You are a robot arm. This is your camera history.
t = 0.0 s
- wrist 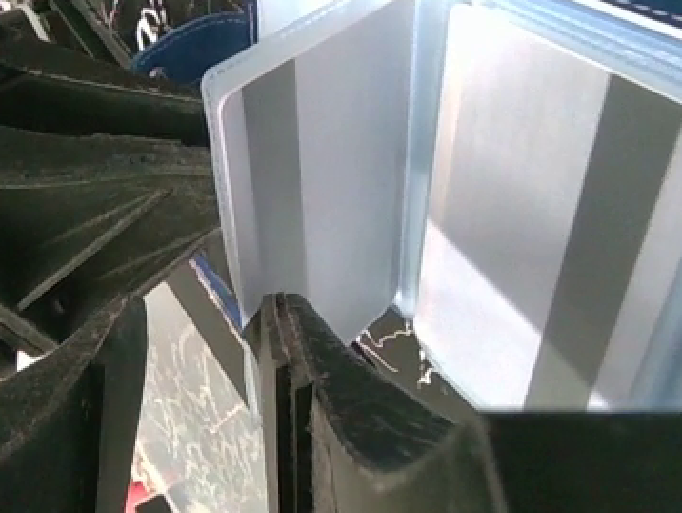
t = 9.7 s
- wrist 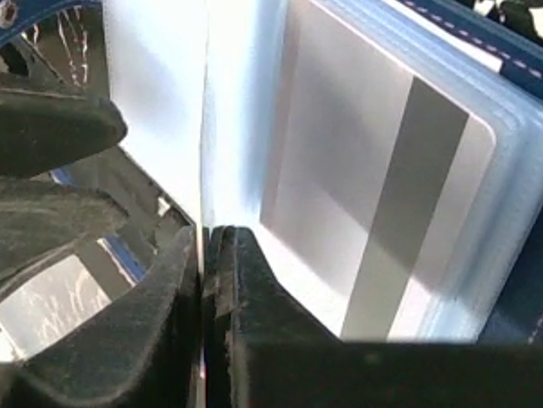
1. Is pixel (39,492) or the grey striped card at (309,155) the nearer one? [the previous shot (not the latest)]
Pixel (39,492) is closest.
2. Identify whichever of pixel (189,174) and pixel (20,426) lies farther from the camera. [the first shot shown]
Pixel (189,174) is farther.
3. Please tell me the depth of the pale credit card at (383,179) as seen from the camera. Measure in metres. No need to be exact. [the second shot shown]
The camera is 0.14m from the pale credit card at (383,179).
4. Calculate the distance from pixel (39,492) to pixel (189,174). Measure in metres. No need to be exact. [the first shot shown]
Around 0.12m.
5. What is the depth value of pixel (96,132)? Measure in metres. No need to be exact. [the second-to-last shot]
The camera is 0.19m from pixel (96,132).
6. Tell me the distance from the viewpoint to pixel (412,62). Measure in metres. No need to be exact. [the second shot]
It's about 0.12m away.
